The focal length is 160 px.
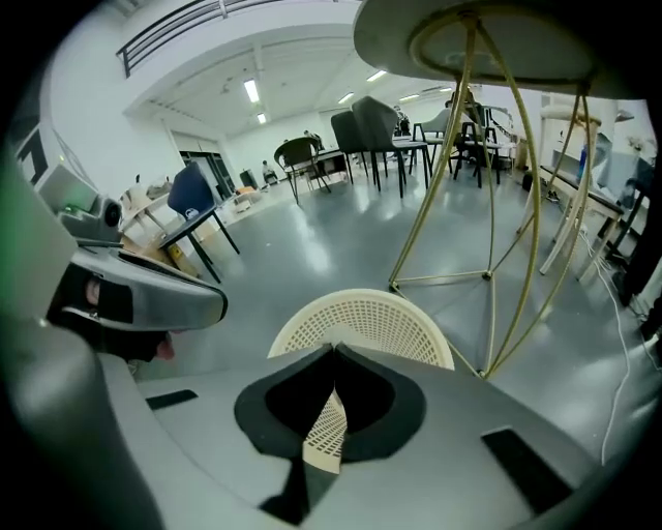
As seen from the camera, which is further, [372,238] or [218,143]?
[218,143]

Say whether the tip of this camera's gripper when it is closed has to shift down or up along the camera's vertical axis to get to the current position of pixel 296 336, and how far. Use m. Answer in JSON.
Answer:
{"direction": "down", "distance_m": 0.078}

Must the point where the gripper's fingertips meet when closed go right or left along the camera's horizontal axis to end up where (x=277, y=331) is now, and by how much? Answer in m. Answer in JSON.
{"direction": "left", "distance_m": 0.220}

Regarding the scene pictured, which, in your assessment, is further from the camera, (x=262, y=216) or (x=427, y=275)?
(x=262, y=216)

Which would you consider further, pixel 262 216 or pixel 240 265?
pixel 262 216

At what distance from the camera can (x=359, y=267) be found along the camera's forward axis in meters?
0.74

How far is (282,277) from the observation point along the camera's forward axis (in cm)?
82.5

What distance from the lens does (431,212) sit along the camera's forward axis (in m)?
0.95

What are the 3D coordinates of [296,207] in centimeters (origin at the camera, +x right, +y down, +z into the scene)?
(-44.5, -69.7, 173.3)

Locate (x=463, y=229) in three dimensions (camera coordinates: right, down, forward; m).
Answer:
(0.759, -0.222, 0.748)

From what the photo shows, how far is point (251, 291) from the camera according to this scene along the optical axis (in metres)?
0.81

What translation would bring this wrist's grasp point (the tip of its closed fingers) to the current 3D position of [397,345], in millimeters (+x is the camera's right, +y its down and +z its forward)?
(132, 101, 171)

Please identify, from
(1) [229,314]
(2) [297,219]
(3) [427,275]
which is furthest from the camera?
(2) [297,219]

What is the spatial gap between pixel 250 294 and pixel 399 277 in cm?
75.8

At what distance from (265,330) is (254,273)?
17.95 inches

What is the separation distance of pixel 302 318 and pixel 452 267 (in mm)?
659

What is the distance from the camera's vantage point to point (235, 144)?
12.782 feet

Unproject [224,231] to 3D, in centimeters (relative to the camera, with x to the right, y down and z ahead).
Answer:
(-84.9, -27.7, 105.2)

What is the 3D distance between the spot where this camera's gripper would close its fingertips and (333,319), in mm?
211

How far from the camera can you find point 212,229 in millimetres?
2210

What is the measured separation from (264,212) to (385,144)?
170.2cm

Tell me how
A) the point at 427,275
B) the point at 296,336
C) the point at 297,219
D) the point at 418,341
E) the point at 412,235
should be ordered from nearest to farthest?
1. the point at 418,341
2. the point at 296,336
3. the point at 412,235
4. the point at 427,275
5. the point at 297,219

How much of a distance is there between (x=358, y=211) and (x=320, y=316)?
1.08m

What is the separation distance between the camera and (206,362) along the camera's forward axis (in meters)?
0.52

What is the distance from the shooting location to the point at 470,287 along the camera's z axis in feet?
1.63

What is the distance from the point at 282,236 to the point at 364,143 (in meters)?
1.10

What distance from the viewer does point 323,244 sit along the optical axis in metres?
0.96
